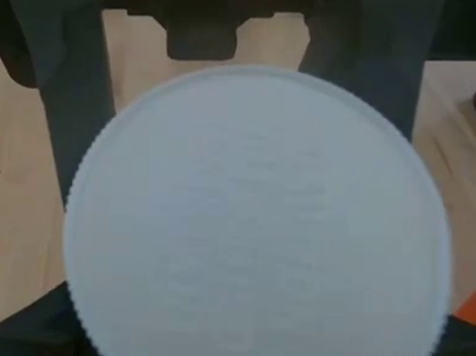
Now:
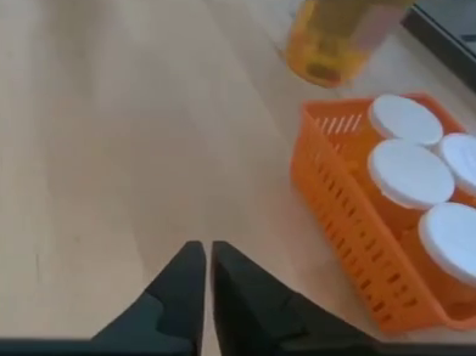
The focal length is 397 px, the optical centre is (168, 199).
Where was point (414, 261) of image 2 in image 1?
out of view
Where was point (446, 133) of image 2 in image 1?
out of view
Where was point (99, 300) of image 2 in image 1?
out of view
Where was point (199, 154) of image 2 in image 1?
hidden
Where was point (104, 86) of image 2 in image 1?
hidden
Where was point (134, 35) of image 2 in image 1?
hidden
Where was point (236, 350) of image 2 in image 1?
on the gripper
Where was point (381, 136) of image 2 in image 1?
out of view
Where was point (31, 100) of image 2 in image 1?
hidden
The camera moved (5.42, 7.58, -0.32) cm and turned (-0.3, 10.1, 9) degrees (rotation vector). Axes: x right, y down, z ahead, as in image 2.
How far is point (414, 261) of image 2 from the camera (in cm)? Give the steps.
Same point in image 1: out of view, so can't triangulate
Estimated depth ≈ 20.5 cm
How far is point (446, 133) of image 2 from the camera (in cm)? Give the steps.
Same point in image 1: out of view, so can't triangulate
Estimated depth ≈ 26.8 cm
